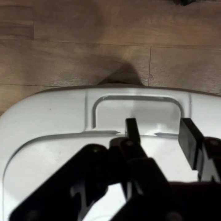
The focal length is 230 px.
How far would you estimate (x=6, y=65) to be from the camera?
78.2 cm

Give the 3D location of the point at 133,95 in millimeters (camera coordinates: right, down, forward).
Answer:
(22, -14, 215)

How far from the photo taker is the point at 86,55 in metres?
0.770

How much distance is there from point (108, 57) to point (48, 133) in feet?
1.956

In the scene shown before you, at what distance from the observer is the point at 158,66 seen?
2.528 feet

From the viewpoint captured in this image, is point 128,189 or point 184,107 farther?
point 184,107

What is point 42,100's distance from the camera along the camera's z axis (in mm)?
213

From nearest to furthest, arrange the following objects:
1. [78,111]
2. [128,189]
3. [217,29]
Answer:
[128,189], [78,111], [217,29]

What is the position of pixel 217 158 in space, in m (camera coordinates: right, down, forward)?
(0.049, 0.022, 0.102)

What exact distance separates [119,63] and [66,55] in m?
0.181

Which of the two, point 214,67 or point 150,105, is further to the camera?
point 214,67

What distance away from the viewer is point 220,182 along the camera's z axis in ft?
0.288

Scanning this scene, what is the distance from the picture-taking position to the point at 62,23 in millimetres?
755

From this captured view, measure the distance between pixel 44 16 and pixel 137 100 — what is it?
662 mm

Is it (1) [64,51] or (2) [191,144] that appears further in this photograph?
(1) [64,51]

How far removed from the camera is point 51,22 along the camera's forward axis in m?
0.755

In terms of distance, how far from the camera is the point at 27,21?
29.80 inches

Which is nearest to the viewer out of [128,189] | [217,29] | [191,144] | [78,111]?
[128,189]

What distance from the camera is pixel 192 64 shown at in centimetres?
76.6

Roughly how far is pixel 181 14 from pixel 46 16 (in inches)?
17.62

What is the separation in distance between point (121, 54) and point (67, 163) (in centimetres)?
69.5

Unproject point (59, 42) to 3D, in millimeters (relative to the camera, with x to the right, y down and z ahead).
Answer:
(-171, -230, 765)

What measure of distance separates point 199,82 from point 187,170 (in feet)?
2.065
